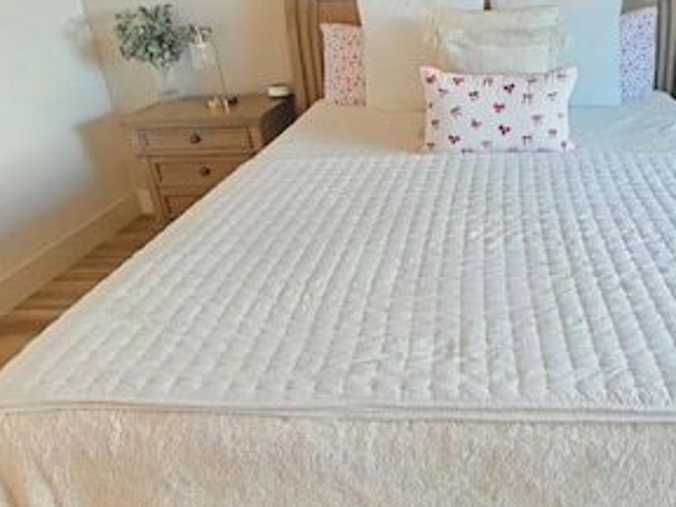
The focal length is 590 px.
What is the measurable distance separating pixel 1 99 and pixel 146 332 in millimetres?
1928

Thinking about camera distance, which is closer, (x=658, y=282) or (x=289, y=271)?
(x=658, y=282)

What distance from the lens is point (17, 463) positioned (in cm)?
109

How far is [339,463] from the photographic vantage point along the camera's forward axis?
0.94m

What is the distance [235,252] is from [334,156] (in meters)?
0.65

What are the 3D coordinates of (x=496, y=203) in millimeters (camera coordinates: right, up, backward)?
(412, 132, -1470)

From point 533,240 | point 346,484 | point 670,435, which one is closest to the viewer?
point 670,435

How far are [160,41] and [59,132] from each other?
2.05 feet

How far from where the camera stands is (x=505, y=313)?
1054mm

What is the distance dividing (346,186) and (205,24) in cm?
156

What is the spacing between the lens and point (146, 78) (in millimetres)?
3078

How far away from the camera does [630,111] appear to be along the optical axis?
202cm

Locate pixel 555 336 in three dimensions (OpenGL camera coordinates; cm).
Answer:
(37, -14, -97)

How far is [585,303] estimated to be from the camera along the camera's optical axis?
3.39 feet

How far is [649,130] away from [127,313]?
1627 millimetres

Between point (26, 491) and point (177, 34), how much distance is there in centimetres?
216

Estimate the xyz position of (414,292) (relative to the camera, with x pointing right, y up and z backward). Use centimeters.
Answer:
(16, -7, -116)

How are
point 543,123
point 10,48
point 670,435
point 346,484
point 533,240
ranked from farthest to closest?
point 10,48
point 543,123
point 533,240
point 346,484
point 670,435

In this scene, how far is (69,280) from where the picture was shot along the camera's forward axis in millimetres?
2977

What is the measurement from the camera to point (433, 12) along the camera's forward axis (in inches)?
84.3

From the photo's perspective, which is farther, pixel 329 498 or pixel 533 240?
pixel 533 240

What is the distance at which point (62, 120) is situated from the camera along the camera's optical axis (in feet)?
9.72

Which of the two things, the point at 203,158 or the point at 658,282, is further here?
the point at 203,158
